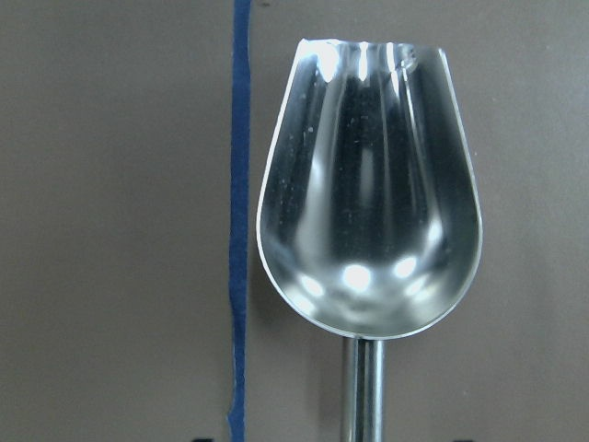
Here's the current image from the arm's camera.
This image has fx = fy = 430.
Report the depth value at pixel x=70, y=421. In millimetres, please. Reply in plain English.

In this image, the depth of pixel x=70, y=421 is roughly 227 mm.

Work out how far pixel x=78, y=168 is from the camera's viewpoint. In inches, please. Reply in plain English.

From the lens, pixel x=78, y=168 is about 8.9 in away.

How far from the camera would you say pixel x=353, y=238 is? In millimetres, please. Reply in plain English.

Pixel x=353, y=238 appears at a camera distance of 207 mm.

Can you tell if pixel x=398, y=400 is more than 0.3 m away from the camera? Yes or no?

no

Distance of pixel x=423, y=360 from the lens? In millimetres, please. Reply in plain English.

Measured from the camera, pixel x=423, y=360 is 228 mm away.

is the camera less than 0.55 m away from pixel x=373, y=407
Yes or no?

yes

